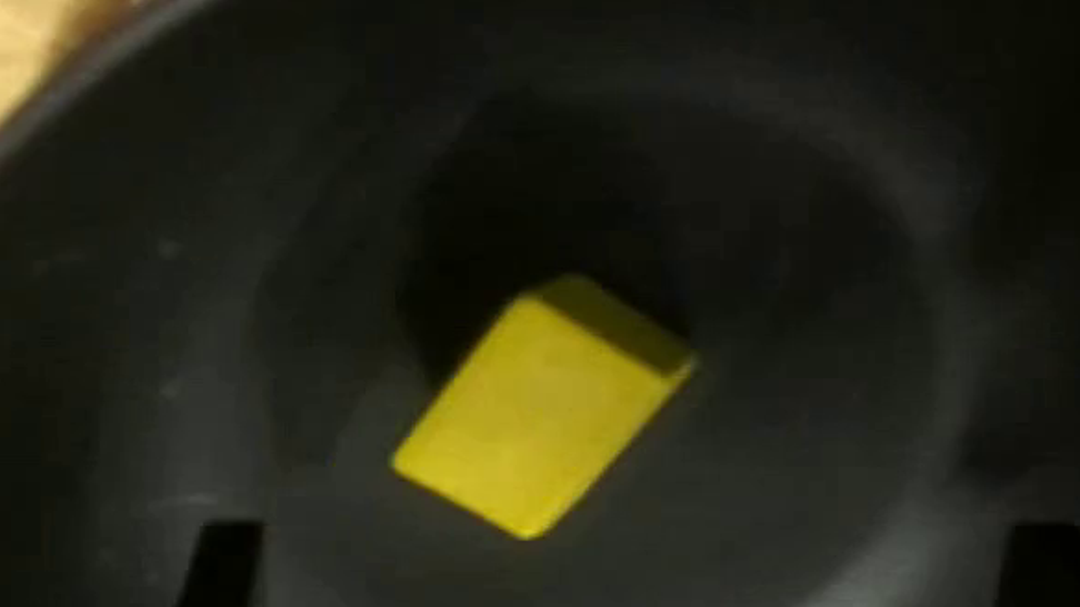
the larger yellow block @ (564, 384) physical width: 2.1 centimetres
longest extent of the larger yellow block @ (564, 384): 3.0 centimetres
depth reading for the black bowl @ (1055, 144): 14.2 centimetres
